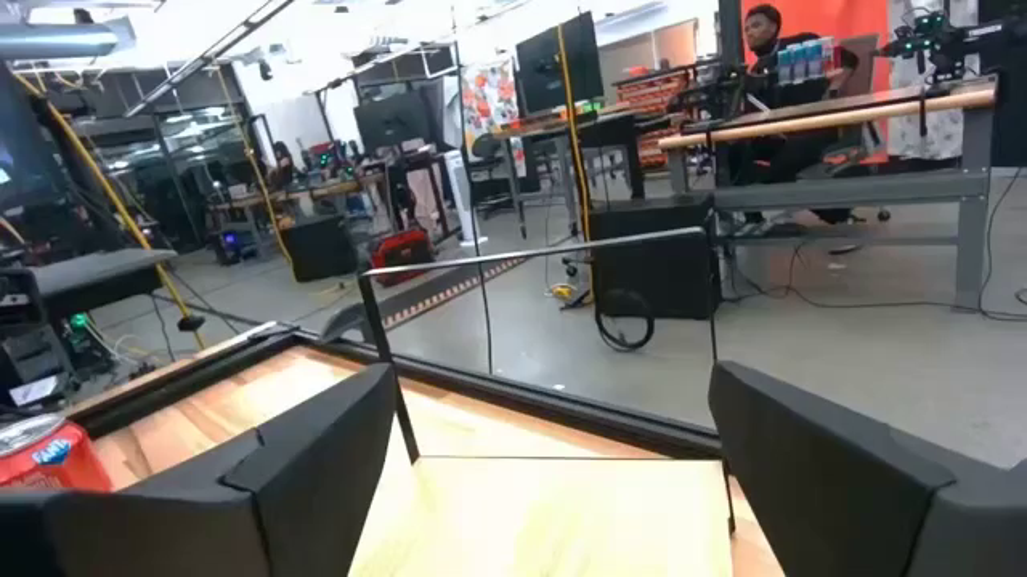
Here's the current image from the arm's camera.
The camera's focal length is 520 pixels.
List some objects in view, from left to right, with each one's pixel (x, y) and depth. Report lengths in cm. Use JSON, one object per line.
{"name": "red soda can", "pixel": [47, 452], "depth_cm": 33.4}
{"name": "black box", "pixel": [321, 247], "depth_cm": 446.6}
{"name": "wooden top desk", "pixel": [337, 188], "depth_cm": 443.8}
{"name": "black computer monitor", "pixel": [393, 121], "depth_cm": 419.8}
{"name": "light wooden board", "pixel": [437, 516], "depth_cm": 29.6}
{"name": "black office chair", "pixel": [487, 148], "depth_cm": 426.2}
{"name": "wooden top desk", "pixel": [491, 491], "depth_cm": 30.9}
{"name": "wooden top desk", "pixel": [530, 129], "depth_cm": 302.2}
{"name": "black computer monitor", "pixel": [539, 69], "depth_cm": 276.5}
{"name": "black box", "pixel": [679, 276], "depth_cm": 237.4}
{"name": "black office chair", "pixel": [857, 143], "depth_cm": 218.5}
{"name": "wooden top desk", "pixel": [978, 92], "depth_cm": 178.7}

